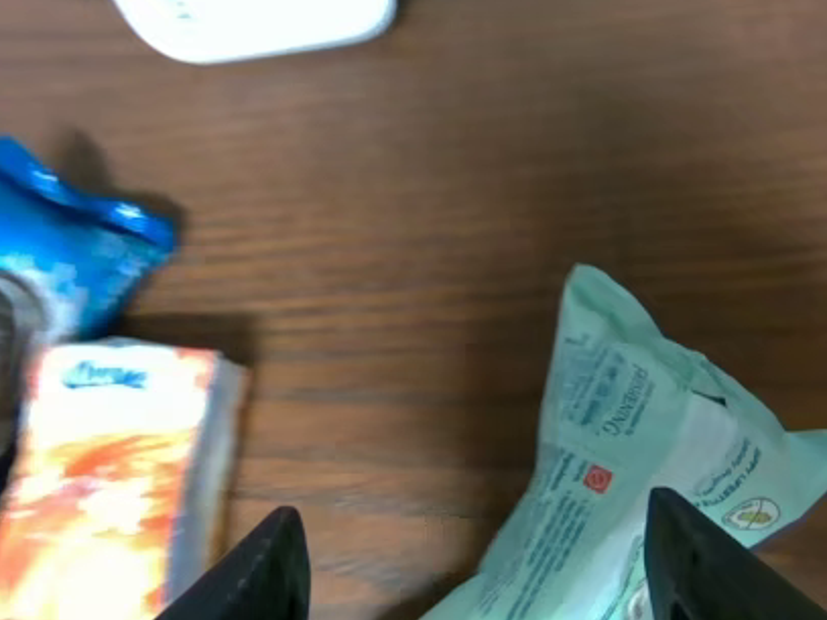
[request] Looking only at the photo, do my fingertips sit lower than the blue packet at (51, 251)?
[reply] Yes.
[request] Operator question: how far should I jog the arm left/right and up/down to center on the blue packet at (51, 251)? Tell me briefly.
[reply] Approximately 11.6 cm left and 1.1 cm up.
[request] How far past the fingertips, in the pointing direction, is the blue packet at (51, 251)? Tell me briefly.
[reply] About 10.4 cm along the axis.
